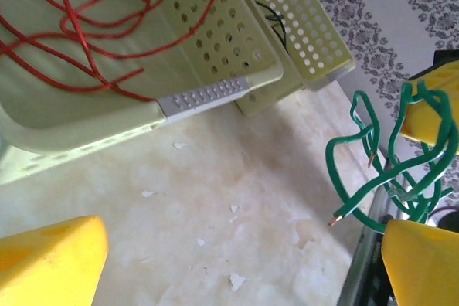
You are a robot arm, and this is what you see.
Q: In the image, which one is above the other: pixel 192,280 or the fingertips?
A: the fingertips
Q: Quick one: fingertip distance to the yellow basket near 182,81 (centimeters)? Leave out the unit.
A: 21.1
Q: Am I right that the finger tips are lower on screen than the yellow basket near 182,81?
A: yes
